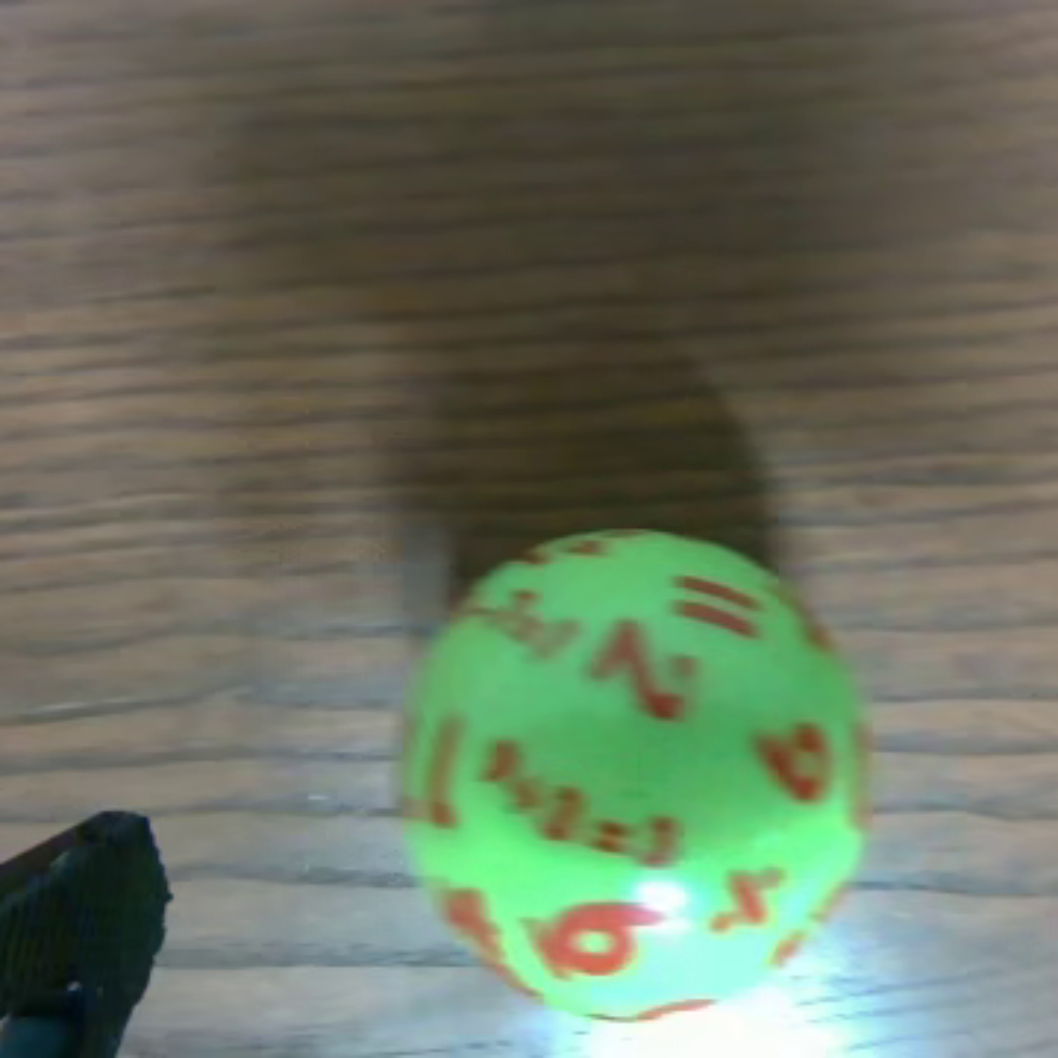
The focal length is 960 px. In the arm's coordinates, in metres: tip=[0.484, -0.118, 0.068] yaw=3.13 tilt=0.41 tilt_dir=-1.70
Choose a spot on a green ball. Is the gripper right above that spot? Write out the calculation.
Green ball: pixel (633, 759)
Going straight down, the gripper lands at: (586, 832)
Offset right in the image ≈ 0.006 m
Offset up in the image ≈ 0.008 m
Image right, in the arm's axes = (cos(yaw), sin(yaw)) = (cos(3.13), sin(3.13)) = (-1.000, 0.012)
Image up, in the arm's axes = (-sin(yaw), cos(yaw)) = (-0.012, -1.000)
Move = offset right * image right + offset up * image up = 0.006 * (-1.000, 0.012) + 0.008 * (-0.012, -1.000) = (-0.006, -0.008) m
Target = tip + move = (0.484, -0.118) + (-0.006, -0.008) = (0.478, -0.126) m
Distance to move = sqrt((-0.006)^2 + (-0.008)^2) = 0.010 m
Lined up (within 0.02 m)? 0.010 < 0.02, so yes
